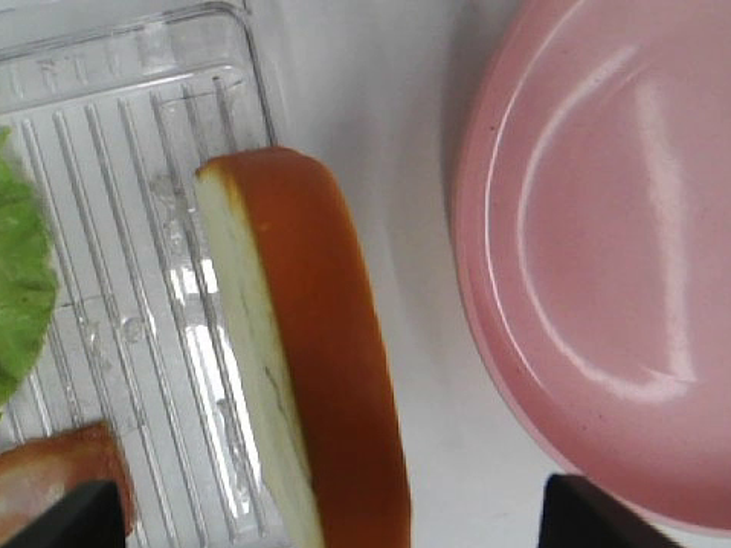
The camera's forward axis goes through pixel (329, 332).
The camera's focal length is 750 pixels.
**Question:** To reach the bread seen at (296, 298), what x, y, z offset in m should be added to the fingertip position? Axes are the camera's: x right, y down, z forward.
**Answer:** -0.006, -0.038, 0.010

